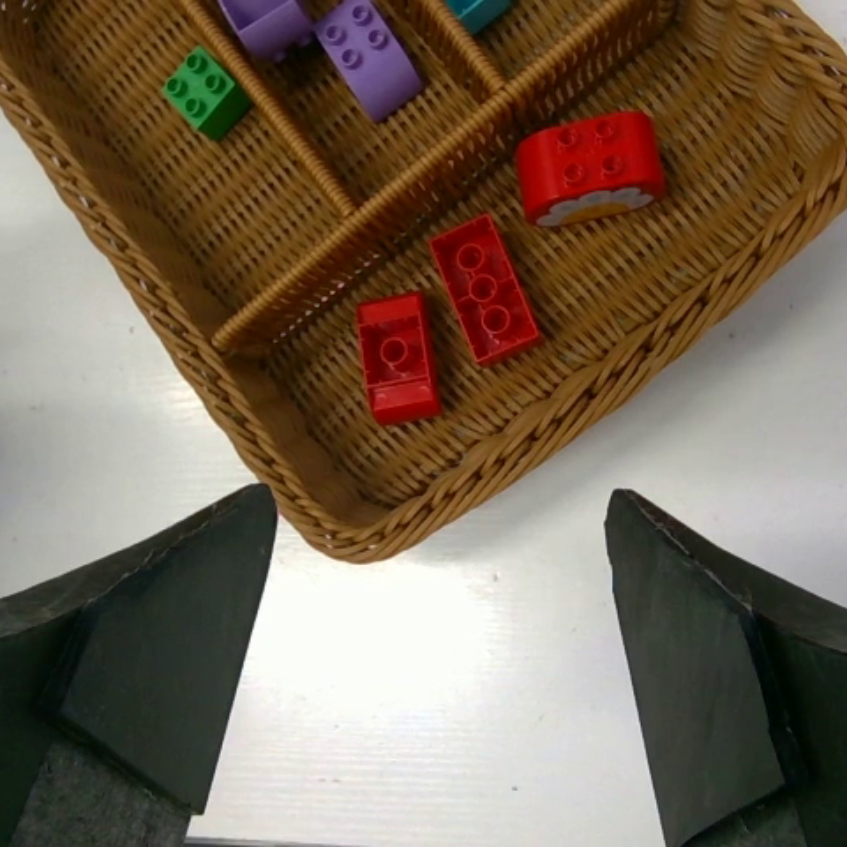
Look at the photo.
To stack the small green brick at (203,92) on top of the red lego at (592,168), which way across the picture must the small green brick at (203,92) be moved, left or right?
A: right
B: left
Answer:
A
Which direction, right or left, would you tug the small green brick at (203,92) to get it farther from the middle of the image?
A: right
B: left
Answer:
B
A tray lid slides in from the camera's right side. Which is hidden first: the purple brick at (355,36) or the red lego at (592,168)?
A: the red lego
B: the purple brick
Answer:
A
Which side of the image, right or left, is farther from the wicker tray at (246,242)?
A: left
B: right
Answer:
B
